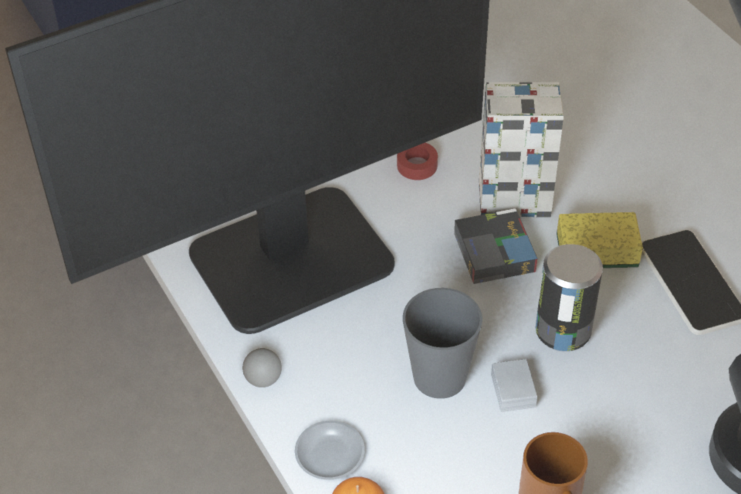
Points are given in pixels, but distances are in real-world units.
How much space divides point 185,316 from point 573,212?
0.510m

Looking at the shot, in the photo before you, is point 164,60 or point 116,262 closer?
point 164,60

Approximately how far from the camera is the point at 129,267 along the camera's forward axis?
248.2 centimetres

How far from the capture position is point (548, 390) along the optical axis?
1.535m

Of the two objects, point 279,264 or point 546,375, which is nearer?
point 546,375

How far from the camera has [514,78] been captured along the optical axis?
1896 mm

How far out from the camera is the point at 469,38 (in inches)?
61.38

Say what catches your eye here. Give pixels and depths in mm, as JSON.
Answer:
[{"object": "sponge", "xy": [603, 236], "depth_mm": 1644}, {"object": "phone", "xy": [692, 282], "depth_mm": 1630}]

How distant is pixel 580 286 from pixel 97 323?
1.164 metres

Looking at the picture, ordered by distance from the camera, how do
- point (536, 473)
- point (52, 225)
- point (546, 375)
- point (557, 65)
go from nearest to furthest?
point (536, 473) < point (546, 375) < point (557, 65) < point (52, 225)

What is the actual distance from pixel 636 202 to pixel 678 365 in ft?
0.858

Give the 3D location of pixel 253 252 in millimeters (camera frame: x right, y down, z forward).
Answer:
(-145, 7, 1669)

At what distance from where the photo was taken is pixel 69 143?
136.2cm

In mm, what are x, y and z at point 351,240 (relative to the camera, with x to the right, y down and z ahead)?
(-24, -8, 1681)

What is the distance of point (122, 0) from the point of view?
9.108 ft

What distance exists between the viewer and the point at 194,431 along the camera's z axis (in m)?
2.238

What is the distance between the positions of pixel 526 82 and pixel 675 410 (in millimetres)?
427

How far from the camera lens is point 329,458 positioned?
1474 millimetres
